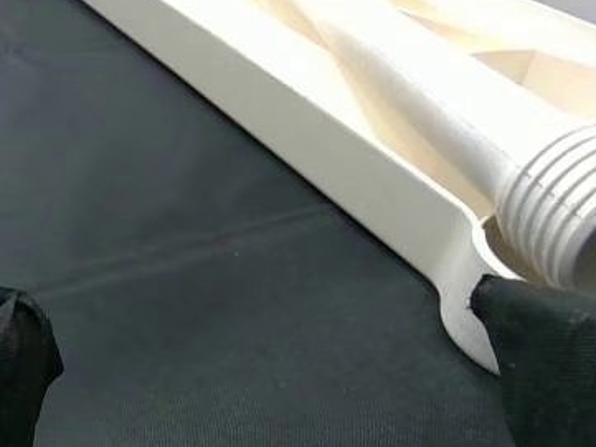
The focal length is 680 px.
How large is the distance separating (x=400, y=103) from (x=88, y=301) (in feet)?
0.526

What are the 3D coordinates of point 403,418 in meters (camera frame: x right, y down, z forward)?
(0.030, 0.057, 0.199)

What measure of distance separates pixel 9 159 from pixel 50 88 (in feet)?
0.259

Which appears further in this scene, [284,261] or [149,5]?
[149,5]

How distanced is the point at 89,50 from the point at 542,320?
0.354m

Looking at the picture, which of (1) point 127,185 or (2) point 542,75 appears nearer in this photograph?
(1) point 127,185

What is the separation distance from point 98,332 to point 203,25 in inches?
8.38

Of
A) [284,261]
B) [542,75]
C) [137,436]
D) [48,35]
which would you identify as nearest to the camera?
[137,436]

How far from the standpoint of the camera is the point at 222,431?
6.96 inches

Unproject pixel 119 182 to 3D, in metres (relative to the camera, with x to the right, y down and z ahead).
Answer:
(-0.074, -0.017, 0.272)

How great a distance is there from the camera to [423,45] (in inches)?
12.10

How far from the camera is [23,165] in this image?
264 millimetres

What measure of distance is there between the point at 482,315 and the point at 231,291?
0.135 metres

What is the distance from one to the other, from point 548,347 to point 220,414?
0.113 metres

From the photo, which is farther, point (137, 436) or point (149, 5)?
point (149, 5)

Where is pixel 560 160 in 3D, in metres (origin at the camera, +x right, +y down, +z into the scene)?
(0.077, -0.018, 0.211)

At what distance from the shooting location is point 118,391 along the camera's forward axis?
0.179m

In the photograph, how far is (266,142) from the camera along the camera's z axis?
13.01 inches

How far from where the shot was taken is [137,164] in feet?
0.946

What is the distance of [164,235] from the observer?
247mm

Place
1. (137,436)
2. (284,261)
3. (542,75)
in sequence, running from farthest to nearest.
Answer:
(542,75) > (284,261) > (137,436)

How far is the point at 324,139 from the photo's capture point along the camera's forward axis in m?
0.300

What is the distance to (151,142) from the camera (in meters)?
0.308
